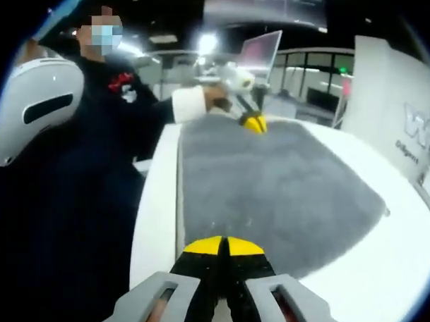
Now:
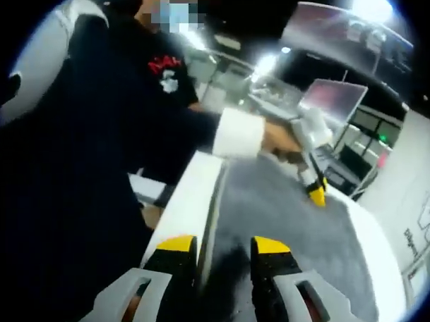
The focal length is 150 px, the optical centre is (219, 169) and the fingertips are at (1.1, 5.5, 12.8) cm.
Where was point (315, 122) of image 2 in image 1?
[227, 71]
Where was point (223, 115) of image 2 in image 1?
[173, 97]
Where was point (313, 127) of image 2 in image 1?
[227, 75]
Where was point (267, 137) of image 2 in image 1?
[207, 97]
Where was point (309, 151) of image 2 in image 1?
[236, 94]
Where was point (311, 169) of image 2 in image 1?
[236, 106]
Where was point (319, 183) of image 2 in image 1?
[249, 114]
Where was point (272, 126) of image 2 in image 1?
[207, 89]
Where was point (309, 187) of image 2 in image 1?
[241, 120]
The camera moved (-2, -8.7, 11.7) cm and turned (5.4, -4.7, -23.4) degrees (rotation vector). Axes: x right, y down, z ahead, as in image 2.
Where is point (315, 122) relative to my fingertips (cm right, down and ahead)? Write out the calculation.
Match in image 1: (227, 71)
Lens distortion: too large to triangulate
Estimated depth ~ 20.8 cm
Right of the camera ~ 16.3 cm
Down from the camera ~ -7.9 cm
From the fingertips = (right, down, depth) - fingertips = (16.3, -7.9, 20.8) - (1.1, 5.5, 12.8) = (15.2, -13.4, 8.0) cm
Would the fingertips close on that exact spot? no
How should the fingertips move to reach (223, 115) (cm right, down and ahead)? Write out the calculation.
Match in image 1: (173, 97)
Lens distortion: too large to triangulate
Estimated depth ~ 25.1 cm
Right of the camera ~ 0.7 cm
Down from the camera ~ -9.3 cm
From the fingertips = (right, down, depth) - fingertips = (0.7, -9.3, 25.1) - (1.1, 5.5, 12.8) = (-0.4, -14.8, 12.3) cm
Would the fingertips close on that exact spot? no
